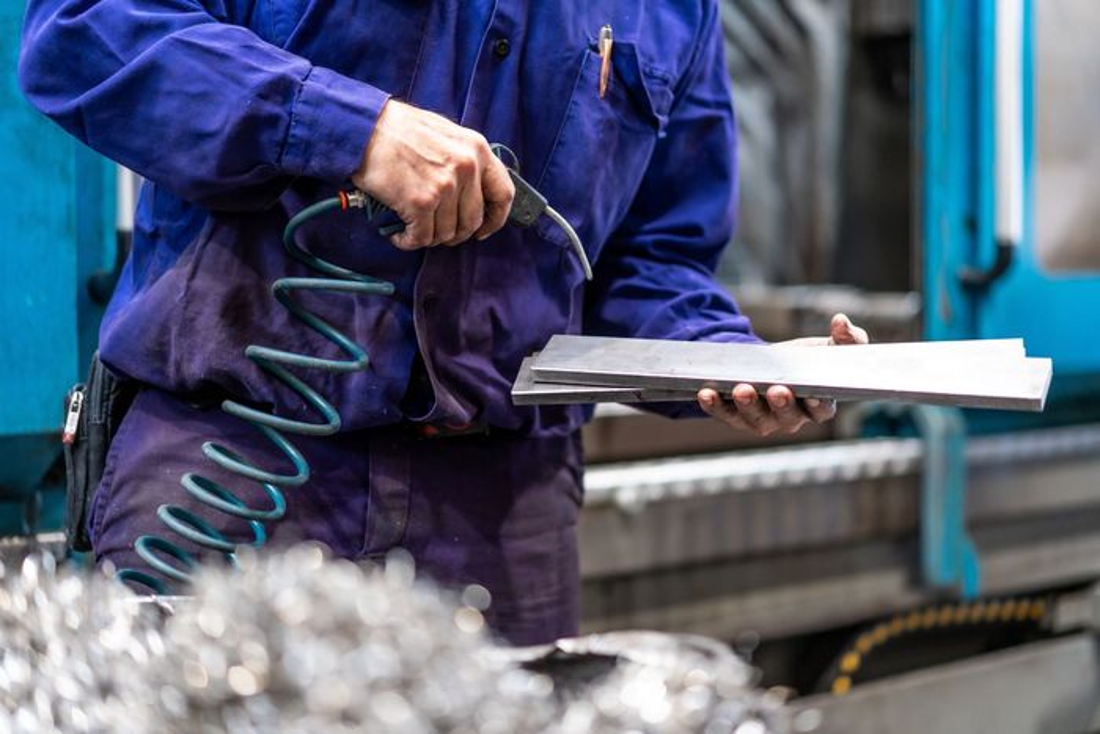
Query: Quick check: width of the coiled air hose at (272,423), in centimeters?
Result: 8.2 centimeters.
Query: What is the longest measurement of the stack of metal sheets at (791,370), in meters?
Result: 0.380 meters.
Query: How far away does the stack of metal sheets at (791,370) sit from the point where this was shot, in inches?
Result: 64.5 inches.
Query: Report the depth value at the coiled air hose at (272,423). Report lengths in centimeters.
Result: 162.7 centimeters.
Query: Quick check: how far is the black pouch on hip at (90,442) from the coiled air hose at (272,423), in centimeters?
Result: 19.2 centimeters.
